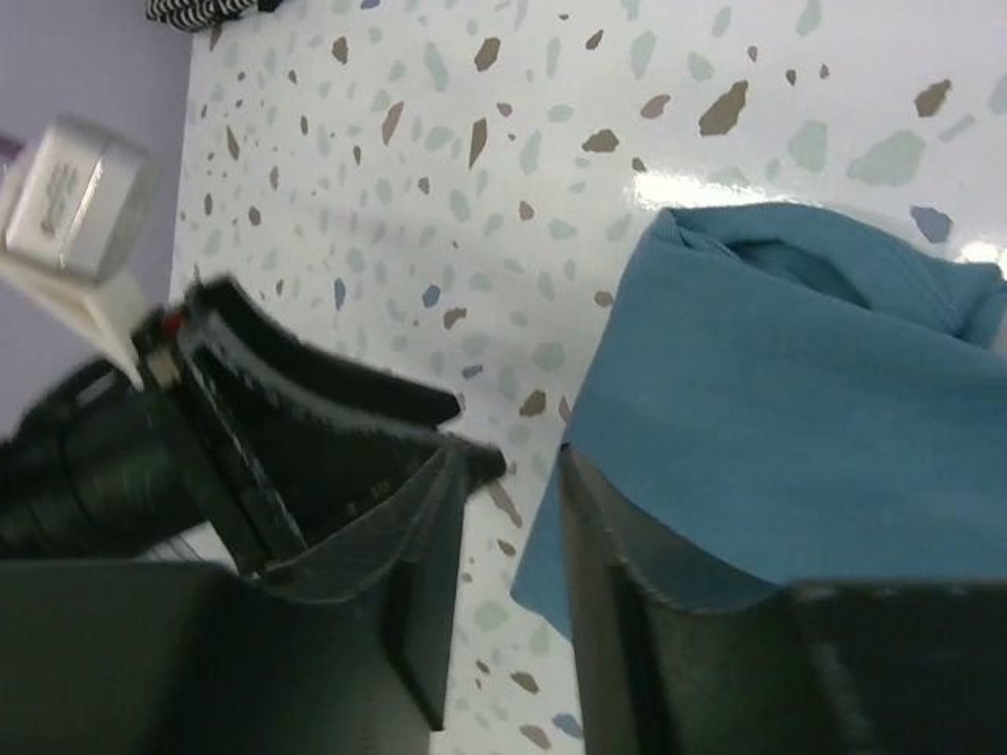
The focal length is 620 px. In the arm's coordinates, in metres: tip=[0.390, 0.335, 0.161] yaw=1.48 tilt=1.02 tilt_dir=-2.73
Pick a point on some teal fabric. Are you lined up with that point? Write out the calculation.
Teal fabric: pixel (792, 397)
Where the gripper would land, going straight down: (717, 420)
Gap right in the picture ≈ 0.030 m
Gap up in the picture ≈ 0.012 m
Picture right, in the arm's axes = (cos(yaw), sin(yaw)) = (cos(1.48), sin(1.48)) = (0.091, 0.996)
Picture up, in the arm's axes = (-sin(yaw), cos(yaw)) = (-0.996, 0.091)
Move = gap right × picture right + gap up × picture up = 0.030 × (0.091, 0.996) + 0.012 × (-0.996, 0.091) = (-0.009, 0.031) m
Target = tip + move = (0.390, 0.335) + (-0.009, 0.031) = (0.381, 0.366) m
Length of the move = √((-0.009)² + 0.031²) = 0.032 m
Lined up (within 0.02 m)? 0.032 ≥ 0.02, so no
